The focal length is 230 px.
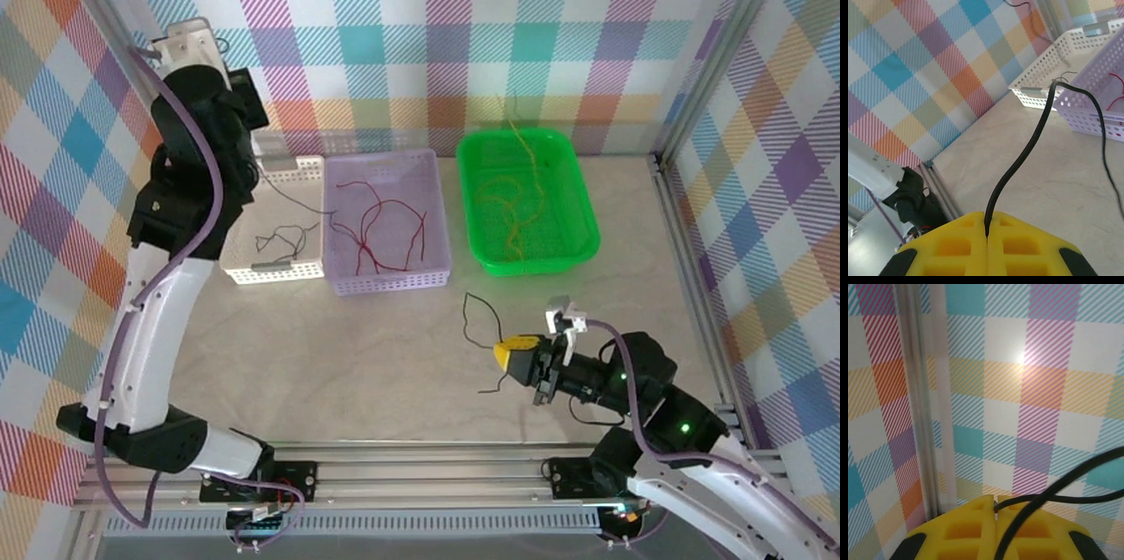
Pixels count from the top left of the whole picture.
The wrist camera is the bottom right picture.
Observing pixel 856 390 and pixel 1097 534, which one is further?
pixel 1097 534

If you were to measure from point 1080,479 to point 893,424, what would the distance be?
457 mm

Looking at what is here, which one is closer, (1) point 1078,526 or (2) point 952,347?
(1) point 1078,526

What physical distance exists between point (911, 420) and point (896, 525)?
0.285m

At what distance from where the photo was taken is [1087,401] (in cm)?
44.8

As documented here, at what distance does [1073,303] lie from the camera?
389 mm

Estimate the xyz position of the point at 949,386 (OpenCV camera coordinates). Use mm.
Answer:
(-88, -87, 554)

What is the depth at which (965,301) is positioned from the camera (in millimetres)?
458

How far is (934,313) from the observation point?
19.37 inches

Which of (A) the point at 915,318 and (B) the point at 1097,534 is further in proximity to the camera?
(B) the point at 1097,534

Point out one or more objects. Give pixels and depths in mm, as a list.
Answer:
- aluminium post (921, 399): 573 mm

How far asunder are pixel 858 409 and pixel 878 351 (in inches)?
4.73

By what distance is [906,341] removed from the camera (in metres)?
0.508

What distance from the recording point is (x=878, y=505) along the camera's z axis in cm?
52.7

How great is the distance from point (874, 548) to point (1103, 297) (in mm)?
713

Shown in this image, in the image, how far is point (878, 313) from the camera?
1.410 feet

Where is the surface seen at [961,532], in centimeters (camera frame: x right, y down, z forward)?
(-0.8, 3.6, 7.3)

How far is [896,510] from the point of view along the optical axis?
594mm
